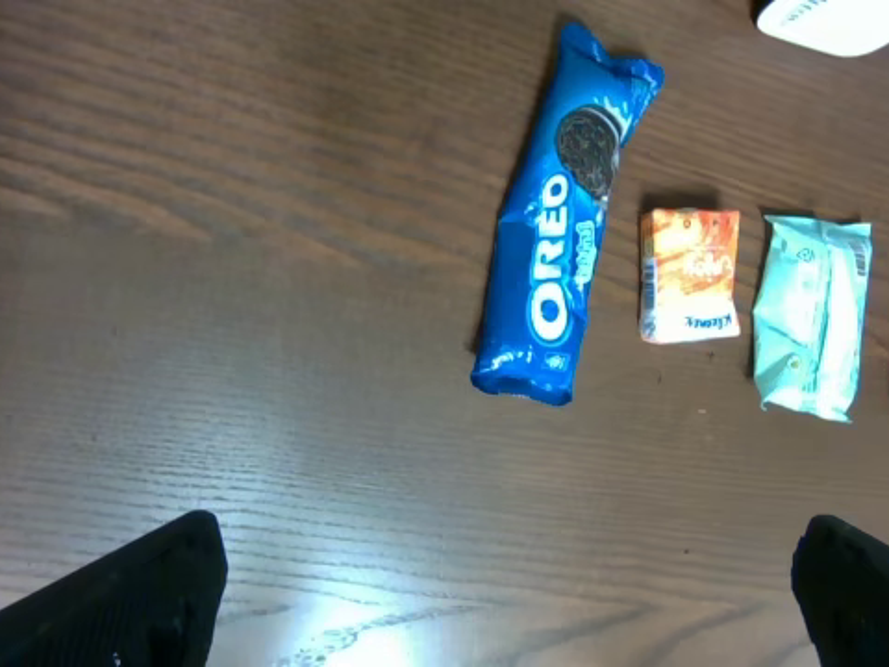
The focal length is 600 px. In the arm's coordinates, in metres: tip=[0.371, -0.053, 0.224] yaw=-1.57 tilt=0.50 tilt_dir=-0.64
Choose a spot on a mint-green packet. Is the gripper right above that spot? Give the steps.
Mint-green packet: pixel (808, 312)
Where the gripper would land: (367, 373)
Error right in the image ≈ 0.256 m
Error up in the image ≈ 0.033 m
Image right, in the arm's axes = (cos(yaw), sin(yaw)) = (cos(-1.57), sin(-1.57)) = (0.001, -1.000)
Image up, in the arm's axes = (-sin(yaw), cos(yaw)) = (1.000, 0.001)
Move = error right × image right + error up × image up = 0.256 × (0.001, -1.000) + 0.033 × (1.000, 0.001) = (0.033, -0.256) m
New position = tip + move = (0.371, -0.053) + (0.033, -0.256) = (0.404, -0.309) m
Length of the move = √(0.033² + (-0.256)²) = 0.258 m
Lined up (within 0.02 m)? 0.258 ≥ 0.02, so no
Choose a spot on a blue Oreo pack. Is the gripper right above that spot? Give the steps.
Blue Oreo pack: pixel (606, 86)
Where the gripper would land: (367, 373)
Error right in the image ≈ 0.118 m
Error up in the image ≈ 0.150 m
Image right, in the arm's axes = (cos(yaw), sin(yaw)) = (cos(-1.57), sin(-1.57)) = (0.001, -1.000)
Image up, in the arm's axes = (-sin(yaw), cos(yaw)) = (1.000, 0.001)
Move = error right × image right + error up × image up = 0.118 × (0.001, -1.000) + 0.150 × (1.000, 0.001) = (0.150, -0.118) m
New position = tip + move = (0.371, -0.053) + (0.150, -0.118) = (0.521, -0.171) m
Length of the move = √(0.150² + (-0.118)²) = 0.191 m
Lined up (within 0.02 m)? 0.191 ≥ 0.02, so no
